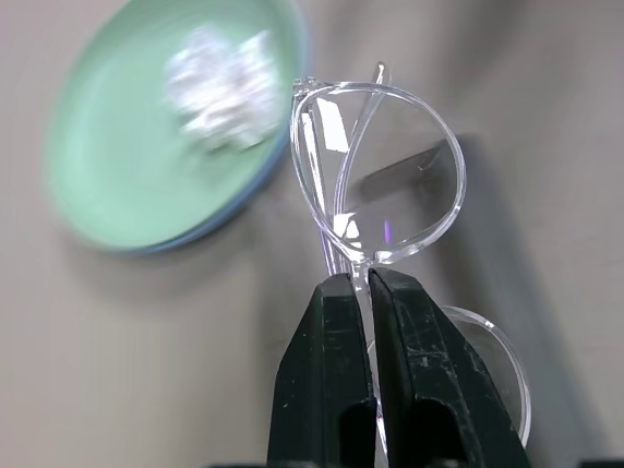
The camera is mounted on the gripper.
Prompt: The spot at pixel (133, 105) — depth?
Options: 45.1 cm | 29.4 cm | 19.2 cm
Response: 29.4 cm

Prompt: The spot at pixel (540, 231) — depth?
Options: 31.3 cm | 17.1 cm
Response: 17.1 cm

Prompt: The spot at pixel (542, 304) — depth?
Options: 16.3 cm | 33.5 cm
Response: 16.3 cm

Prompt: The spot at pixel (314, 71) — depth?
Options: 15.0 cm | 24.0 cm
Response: 24.0 cm

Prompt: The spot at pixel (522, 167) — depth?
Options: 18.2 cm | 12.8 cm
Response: 18.2 cm

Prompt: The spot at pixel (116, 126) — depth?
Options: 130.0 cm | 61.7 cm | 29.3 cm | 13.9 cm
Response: 29.3 cm

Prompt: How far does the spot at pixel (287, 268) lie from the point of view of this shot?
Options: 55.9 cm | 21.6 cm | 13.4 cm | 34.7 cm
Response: 21.6 cm

